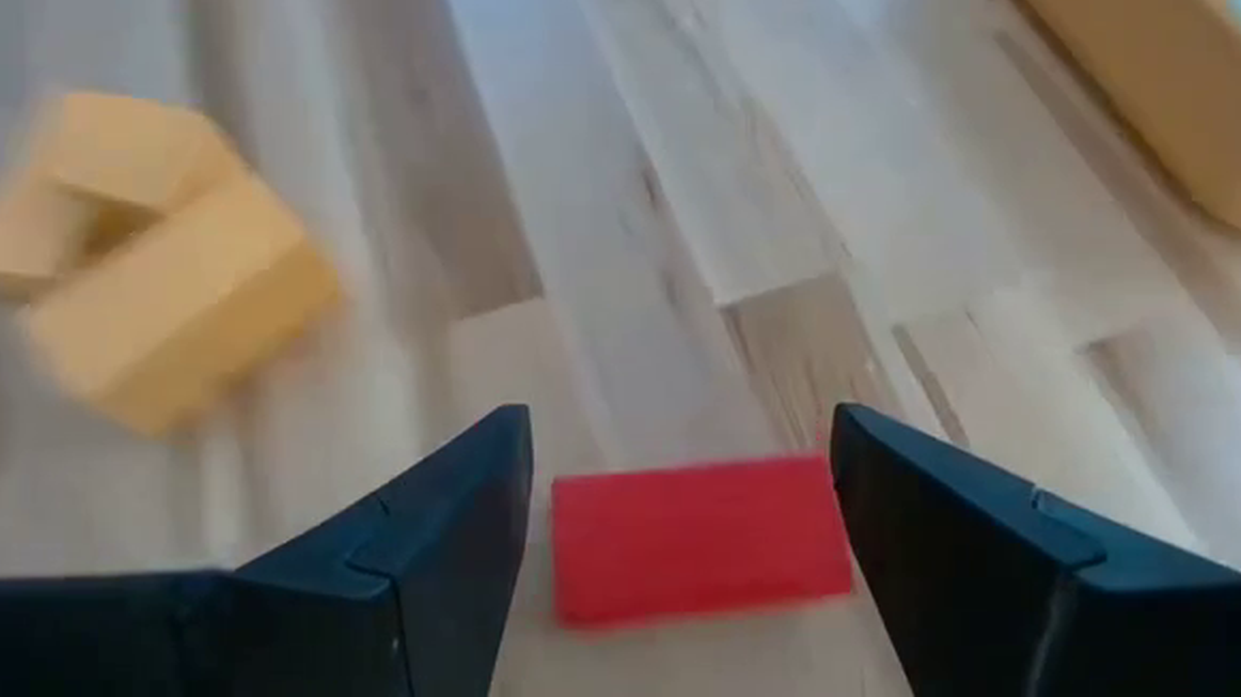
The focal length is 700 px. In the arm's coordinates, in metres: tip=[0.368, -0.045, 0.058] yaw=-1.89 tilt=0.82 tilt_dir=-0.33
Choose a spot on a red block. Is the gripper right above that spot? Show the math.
Red block: pixel (718, 537)
Where the gripper would land: (673, 496)
Error right in the picture ≈ 0.010 m
Error up in the picture ≈ -0.008 m
Picture right, in the arm's axes = (cos(yaw), sin(yaw)) = (cos(-1.89), sin(-1.89)) = (-0.314, -0.949)
Picture up, in the arm's axes = (-sin(yaw), cos(yaw)) = (0.949, -0.314)
Move = error right × picture right + error up × picture up = 0.010 × (-0.314, -0.949) + (-0.008) × (0.949, -0.314) = (-0.011, -0.007) m
Target = tip + move = (0.368, -0.045) + (-0.011, -0.007) = (0.357, -0.052) m
Distance to move = √((-0.011)² + (-0.007)²) = 0.013 m
Lined up (within 0.02 m)? 0.013 < 0.02, so yes
